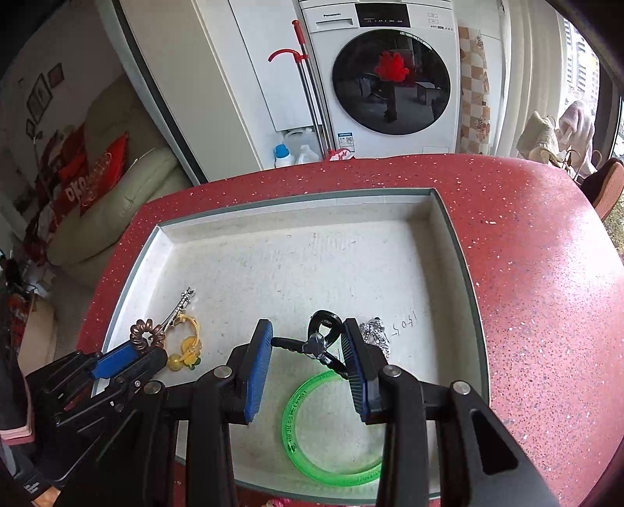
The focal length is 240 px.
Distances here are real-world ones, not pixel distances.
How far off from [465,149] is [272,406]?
1318 millimetres

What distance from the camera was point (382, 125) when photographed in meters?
0.881

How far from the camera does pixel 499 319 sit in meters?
0.131

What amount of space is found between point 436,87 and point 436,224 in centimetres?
95.8

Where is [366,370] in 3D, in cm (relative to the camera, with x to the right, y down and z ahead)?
(2.1, 3.6, 7.7)

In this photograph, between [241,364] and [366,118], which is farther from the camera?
[366,118]

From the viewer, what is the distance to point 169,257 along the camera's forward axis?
249mm

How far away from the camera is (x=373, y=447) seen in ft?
0.353

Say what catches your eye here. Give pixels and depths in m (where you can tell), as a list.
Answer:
- red speckled round table (546,273)
- silver brooch (374,335): 0.136 m
- black hair clip (321,339): 0.118 m
- green bangle (323,433)

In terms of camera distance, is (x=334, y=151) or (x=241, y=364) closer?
(x=241, y=364)

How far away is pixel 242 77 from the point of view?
66.3 centimetres

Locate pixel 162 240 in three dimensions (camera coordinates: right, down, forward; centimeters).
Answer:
(-16.7, -3.0, 24.5)

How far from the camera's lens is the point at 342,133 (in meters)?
0.947

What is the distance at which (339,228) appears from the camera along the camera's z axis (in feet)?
0.687

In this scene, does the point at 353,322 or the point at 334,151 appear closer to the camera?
the point at 353,322

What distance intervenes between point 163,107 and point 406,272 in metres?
0.962

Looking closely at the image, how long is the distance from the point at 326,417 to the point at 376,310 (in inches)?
3.11

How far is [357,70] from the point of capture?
690mm
